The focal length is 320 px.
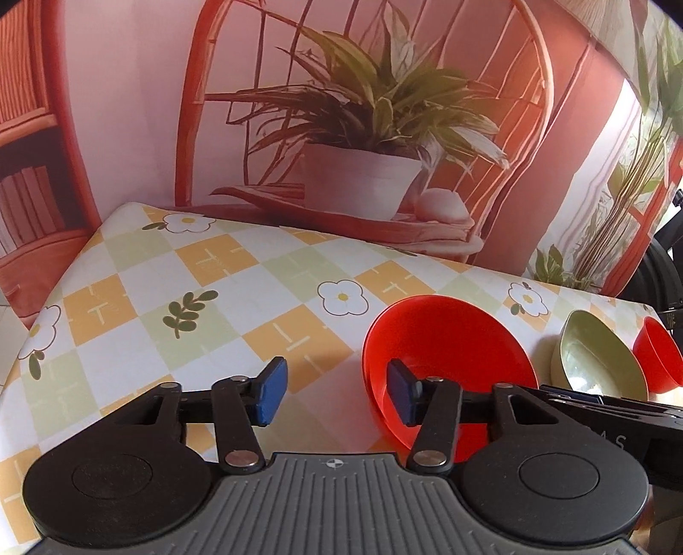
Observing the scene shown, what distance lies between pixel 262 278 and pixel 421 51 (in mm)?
257

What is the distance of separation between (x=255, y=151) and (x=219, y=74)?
0.307ft

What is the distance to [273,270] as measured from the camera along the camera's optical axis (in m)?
0.261

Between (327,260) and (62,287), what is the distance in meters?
0.242

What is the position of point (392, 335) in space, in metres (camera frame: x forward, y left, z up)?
(0.186, -0.033, -0.028)

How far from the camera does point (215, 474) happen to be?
0.054 m

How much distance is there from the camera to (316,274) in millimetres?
269

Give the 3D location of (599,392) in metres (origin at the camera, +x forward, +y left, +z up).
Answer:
(0.231, -0.272, -0.107)

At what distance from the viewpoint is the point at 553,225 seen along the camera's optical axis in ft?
1.397

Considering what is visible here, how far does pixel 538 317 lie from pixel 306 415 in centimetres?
26.5

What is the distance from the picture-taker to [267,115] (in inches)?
10.58

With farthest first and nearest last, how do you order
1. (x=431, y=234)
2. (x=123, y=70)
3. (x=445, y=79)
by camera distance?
(x=431, y=234)
(x=445, y=79)
(x=123, y=70)

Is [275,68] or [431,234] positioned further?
[431,234]

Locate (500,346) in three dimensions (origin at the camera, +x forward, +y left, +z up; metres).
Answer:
(0.181, -0.105, -0.037)

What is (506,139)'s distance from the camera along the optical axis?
31.6cm

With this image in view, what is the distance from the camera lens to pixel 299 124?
0.932ft

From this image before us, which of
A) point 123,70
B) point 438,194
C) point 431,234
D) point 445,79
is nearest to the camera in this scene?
point 123,70

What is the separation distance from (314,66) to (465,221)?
286 millimetres

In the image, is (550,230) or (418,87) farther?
(550,230)

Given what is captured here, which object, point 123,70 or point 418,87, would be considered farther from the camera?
point 418,87

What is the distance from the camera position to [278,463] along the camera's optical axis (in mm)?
58

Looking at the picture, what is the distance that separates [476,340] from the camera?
0.192m

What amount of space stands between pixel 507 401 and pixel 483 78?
0.322 metres
